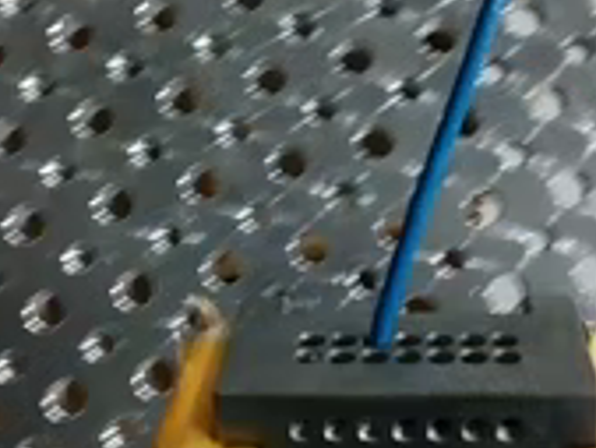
shallower of the spot at pixel column 206, row 79 and the black connector @ column 407, row 389 = the black connector @ column 407, row 389
straight-line distance the black connector @ column 407, row 389 to the spot at pixel column 340, row 446 = 10 mm
the spot at pixel column 227, row 280 z-depth = 238 mm
